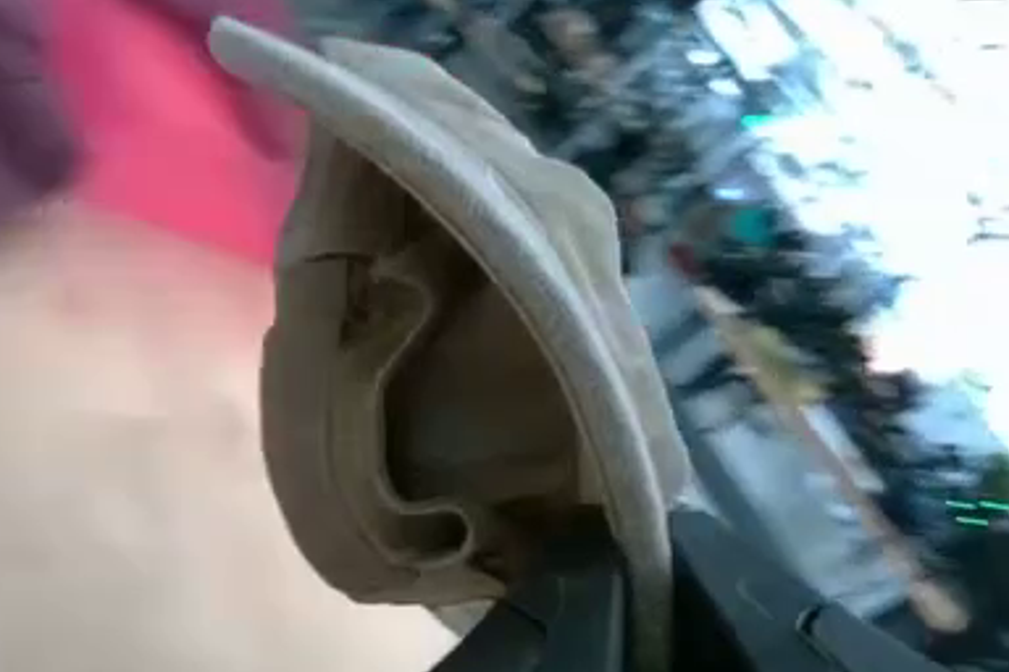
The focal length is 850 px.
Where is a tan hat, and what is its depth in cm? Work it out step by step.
Position in the image: (469, 405)
Edges: (265, 430), (658, 376)
Apparent size = √((658 - 265)² + (430 - 376)²) = 397 px
Actual size ≈ 5.3 cm
Depth = focal length · actual size / apparent size = 850 · 5.3 / 397 = 11.3 cm
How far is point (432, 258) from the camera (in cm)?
10.7
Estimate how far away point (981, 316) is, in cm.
301.7
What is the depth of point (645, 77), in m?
3.659
